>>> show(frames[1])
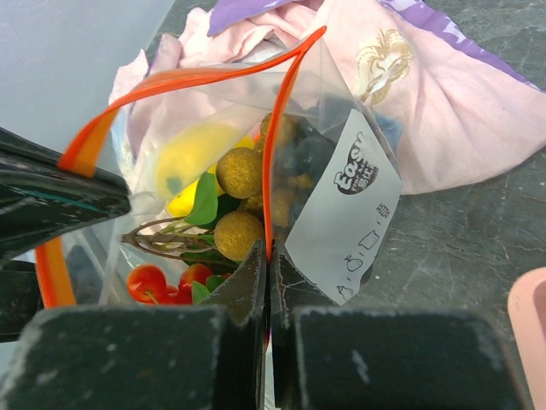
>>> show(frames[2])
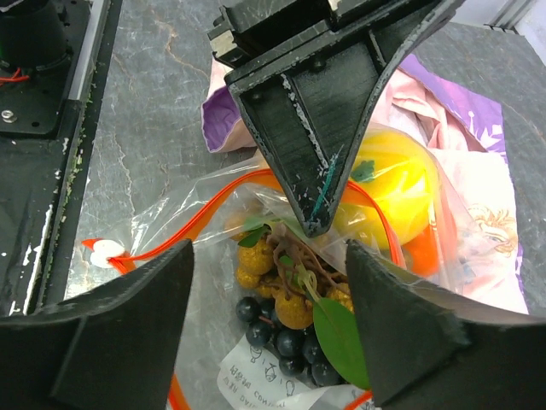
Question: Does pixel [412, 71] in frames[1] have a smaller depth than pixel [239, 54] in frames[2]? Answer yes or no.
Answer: no

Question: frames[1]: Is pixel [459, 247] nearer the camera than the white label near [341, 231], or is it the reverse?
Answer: white label near [341, 231]

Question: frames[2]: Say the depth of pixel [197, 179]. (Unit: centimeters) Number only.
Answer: 21.1

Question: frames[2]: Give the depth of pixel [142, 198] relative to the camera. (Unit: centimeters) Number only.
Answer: 29.3

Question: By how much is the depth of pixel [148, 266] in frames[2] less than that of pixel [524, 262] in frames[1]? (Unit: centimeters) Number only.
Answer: 11.9

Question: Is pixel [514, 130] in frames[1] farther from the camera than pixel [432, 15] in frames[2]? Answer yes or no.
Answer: yes

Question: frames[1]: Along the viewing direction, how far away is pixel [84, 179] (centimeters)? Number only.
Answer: 12.8

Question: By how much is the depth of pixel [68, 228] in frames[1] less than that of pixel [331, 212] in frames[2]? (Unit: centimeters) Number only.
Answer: 2.5

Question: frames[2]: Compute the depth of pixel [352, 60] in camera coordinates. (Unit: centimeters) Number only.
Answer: 13.7

